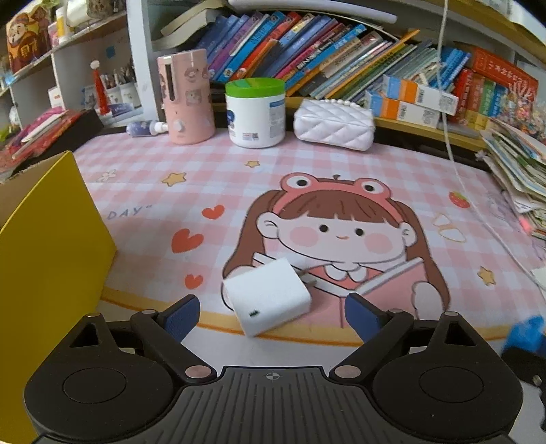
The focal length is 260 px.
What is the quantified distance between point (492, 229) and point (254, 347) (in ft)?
1.104

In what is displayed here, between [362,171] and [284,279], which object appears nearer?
[284,279]

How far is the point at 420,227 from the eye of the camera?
0.259m

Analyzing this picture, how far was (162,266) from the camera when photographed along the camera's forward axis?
22.1cm

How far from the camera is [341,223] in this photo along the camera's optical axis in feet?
0.860

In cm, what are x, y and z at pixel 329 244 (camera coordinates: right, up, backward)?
(5.3, -0.8, -24.1)

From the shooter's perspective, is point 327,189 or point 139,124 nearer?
point 327,189

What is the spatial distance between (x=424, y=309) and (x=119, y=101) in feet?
2.900

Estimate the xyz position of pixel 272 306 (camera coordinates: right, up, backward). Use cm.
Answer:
(-0.2, -4.7, -16.4)

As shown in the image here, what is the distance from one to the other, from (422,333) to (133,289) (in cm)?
22.1

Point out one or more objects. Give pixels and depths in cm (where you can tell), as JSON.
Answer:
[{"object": "yellow box", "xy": [51, 246]}, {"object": "white charger block", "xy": [268, 301], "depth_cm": 16.7}]

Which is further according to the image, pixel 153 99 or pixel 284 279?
pixel 153 99

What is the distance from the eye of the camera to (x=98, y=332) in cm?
6.9

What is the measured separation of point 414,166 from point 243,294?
348 mm

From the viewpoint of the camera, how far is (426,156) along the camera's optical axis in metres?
0.393

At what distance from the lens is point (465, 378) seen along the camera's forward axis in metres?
0.046

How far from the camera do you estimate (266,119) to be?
1.143 ft

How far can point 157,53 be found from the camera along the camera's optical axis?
15.24 inches
